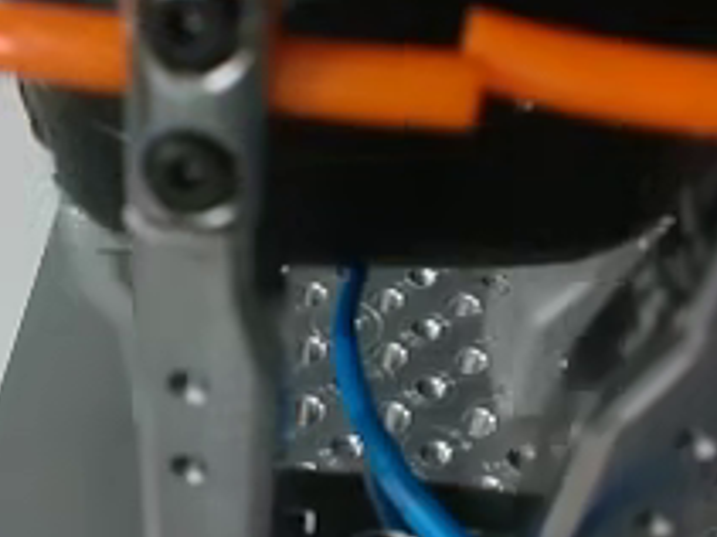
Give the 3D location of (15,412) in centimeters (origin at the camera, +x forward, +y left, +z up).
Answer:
(23.2, 7.9, -3.3)

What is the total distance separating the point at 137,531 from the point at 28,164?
6.04 inches

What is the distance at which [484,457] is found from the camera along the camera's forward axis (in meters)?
0.23

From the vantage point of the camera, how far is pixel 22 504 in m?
0.21

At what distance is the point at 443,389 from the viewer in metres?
0.25

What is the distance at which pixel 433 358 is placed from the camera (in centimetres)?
25.8

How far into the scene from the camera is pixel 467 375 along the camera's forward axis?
0.834ft

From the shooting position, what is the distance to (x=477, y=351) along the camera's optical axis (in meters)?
0.26

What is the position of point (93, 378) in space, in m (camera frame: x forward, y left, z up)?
(0.241, 0.063, -0.026)

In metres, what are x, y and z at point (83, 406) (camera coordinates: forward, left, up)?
(0.235, 0.064, -0.032)

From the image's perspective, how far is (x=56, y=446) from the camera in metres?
0.23

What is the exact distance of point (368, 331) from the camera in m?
0.26

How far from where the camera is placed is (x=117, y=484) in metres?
0.22

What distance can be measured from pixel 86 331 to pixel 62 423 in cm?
3.0
